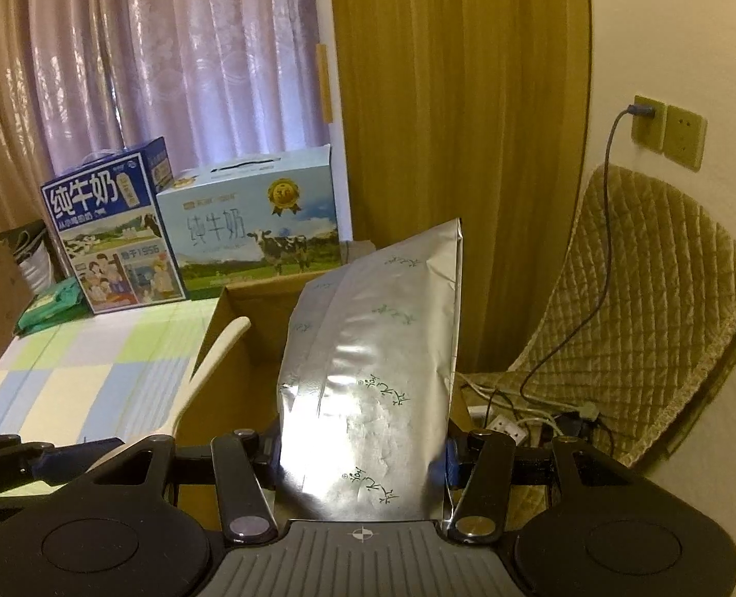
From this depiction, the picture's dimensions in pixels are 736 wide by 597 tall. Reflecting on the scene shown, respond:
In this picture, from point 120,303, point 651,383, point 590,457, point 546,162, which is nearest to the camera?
point 590,457

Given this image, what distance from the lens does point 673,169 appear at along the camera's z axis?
1.520 feet

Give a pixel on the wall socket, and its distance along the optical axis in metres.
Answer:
(647, 124), 0.491 metres

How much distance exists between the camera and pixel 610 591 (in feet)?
0.12

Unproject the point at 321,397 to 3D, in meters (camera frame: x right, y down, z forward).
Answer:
(-0.014, 0.029, 0.111)

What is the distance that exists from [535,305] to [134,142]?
5.033 ft

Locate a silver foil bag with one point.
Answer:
(373, 373)

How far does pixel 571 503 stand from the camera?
5.8 cm

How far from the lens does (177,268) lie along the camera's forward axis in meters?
0.60

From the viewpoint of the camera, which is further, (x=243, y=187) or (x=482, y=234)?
(x=482, y=234)

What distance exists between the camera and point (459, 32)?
550 millimetres

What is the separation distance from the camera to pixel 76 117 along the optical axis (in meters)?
1.13

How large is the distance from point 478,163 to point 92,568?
0.77 metres

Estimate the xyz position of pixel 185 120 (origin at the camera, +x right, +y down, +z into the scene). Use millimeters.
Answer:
(-719, -722, 1302)

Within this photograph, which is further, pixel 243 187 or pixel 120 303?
pixel 120 303

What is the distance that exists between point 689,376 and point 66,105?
205.6 centimetres

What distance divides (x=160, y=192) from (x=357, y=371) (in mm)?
555

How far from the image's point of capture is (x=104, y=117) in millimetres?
1160

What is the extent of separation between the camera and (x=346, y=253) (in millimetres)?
671
